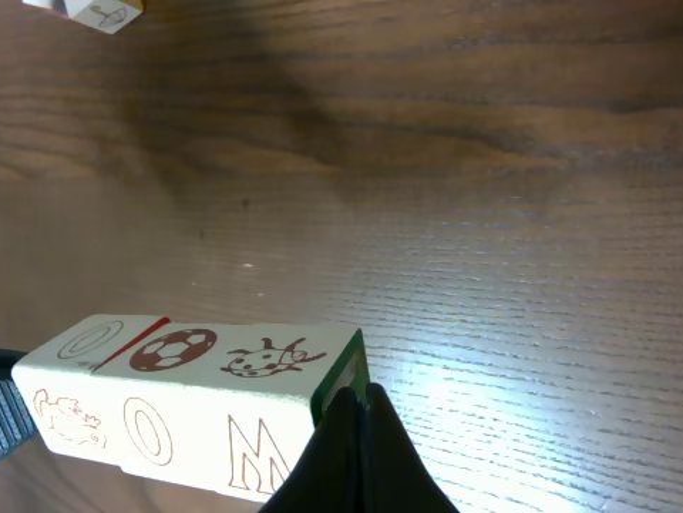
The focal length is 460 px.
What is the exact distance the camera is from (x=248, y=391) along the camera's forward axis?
0.092m

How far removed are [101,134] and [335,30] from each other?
0.179 metres

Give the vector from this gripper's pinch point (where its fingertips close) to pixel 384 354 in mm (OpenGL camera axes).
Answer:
(21, -14, -135)

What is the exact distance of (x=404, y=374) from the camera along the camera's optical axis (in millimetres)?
226

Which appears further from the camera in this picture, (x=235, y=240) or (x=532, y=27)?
(x=235, y=240)

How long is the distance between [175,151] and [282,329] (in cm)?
20.3

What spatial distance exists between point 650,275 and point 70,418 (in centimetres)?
19.9

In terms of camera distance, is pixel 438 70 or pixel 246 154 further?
pixel 246 154

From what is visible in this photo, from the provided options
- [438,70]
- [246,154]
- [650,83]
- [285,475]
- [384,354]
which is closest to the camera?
[285,475]

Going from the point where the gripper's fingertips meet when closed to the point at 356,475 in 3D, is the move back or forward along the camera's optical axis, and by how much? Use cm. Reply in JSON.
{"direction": "back", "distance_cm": 3.1}

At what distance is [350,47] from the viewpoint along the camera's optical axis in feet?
0.726

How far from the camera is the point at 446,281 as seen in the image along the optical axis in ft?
0.698

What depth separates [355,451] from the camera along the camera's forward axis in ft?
0.227

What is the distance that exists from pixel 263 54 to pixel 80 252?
7.75 inches

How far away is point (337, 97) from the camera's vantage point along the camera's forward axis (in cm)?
22.7

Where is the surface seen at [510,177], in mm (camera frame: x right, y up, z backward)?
(72, 34, -195)

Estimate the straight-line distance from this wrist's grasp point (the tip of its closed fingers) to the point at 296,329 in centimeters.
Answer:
2.7

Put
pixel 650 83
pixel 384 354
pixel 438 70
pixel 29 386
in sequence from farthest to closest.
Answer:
pixel 384 354 > pixel 438 70 > pixel 650 83 > pixel 29 386

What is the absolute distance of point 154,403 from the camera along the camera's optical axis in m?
0.101

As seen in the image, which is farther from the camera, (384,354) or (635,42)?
(384,354)

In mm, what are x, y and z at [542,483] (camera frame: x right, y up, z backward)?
(89, -100, -202)

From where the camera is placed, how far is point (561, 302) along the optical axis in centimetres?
19.2

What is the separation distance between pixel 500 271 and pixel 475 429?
0.075 m

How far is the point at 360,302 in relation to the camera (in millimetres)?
233

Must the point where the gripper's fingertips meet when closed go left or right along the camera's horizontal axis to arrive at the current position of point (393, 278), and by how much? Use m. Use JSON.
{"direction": "right", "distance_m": 0.024}

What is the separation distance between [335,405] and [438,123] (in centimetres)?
15.6

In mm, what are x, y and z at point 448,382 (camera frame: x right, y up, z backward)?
(51, -59, -217)
